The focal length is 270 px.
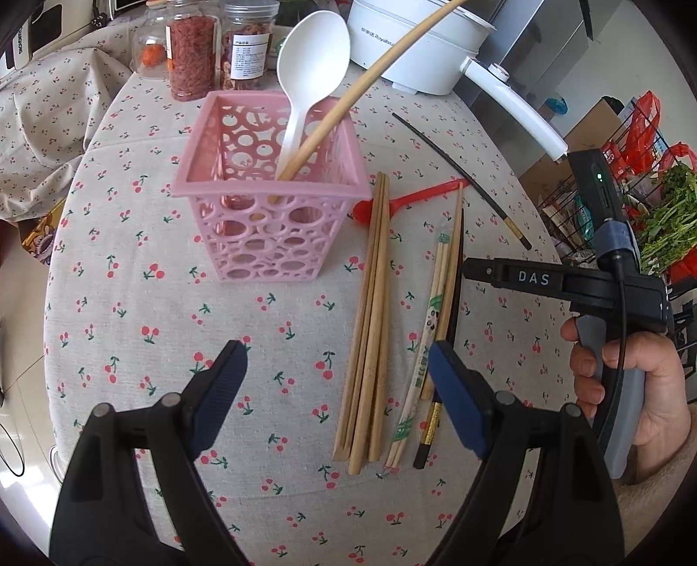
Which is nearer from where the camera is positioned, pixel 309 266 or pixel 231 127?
pixel 231 127

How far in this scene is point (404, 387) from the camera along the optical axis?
0.570ft

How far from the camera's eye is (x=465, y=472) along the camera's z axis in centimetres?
15.1

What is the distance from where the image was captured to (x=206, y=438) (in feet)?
0.210

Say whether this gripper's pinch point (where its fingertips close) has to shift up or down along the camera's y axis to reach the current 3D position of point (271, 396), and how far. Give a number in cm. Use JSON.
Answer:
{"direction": "down", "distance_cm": 4.1}

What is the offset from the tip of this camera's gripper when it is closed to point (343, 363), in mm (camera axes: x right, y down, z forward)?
(4, 25, 40)

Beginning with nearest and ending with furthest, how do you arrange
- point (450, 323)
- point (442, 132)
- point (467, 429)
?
point (467, 429), point (450, 323), point (442, 132)

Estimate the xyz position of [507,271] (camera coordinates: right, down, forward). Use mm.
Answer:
(107, -1, 143)

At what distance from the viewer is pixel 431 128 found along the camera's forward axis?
0.316 m

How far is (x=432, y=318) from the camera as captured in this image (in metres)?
0.199

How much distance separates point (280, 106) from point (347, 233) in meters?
0.113

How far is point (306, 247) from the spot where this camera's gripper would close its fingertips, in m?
0.053

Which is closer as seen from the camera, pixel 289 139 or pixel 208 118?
pixel 208 118

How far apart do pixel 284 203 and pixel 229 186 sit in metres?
0.025

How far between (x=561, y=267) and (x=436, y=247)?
0.419ft

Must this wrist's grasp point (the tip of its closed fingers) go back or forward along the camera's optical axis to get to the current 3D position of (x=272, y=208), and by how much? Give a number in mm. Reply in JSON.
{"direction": "back", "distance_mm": 26}

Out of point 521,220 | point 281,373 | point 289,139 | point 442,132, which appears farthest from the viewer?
point 442,132

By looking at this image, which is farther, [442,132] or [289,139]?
[442,132]

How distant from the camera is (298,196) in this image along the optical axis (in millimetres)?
101

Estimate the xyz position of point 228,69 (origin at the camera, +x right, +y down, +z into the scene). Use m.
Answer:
(-0.120, -0.225, 0.214)

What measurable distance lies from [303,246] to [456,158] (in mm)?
276

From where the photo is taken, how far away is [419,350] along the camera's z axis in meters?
0.187

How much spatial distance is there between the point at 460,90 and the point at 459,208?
423 mm

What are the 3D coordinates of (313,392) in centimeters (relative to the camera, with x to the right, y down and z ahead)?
(-1.5, 7.5, 15.8)

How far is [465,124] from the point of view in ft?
1.170

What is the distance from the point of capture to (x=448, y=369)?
8.9 centimetres

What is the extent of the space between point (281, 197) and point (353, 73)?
361 mm
